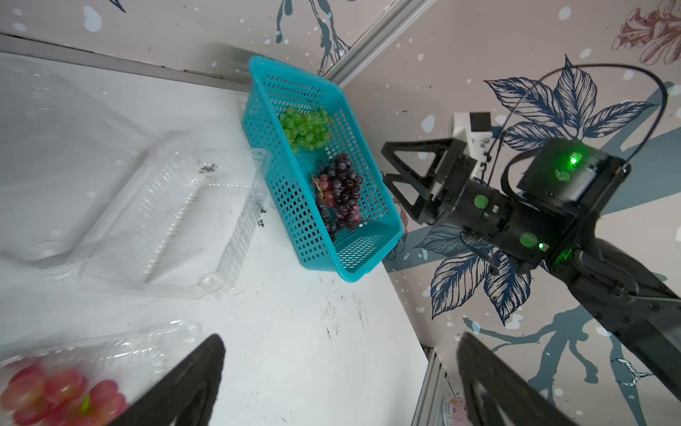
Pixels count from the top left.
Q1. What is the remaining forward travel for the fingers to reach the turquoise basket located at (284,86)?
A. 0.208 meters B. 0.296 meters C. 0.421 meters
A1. C.

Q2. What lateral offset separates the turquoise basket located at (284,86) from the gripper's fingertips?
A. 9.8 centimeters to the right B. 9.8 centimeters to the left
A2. B.

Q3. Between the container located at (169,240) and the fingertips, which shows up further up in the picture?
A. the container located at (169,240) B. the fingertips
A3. A.

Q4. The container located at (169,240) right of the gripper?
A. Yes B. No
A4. B.

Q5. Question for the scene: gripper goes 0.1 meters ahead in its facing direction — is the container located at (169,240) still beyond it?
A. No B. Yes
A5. B.

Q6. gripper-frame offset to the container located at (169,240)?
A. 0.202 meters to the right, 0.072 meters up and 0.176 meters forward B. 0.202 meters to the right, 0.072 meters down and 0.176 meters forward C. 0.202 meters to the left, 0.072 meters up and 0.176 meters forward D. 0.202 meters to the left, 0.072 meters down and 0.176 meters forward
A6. D.

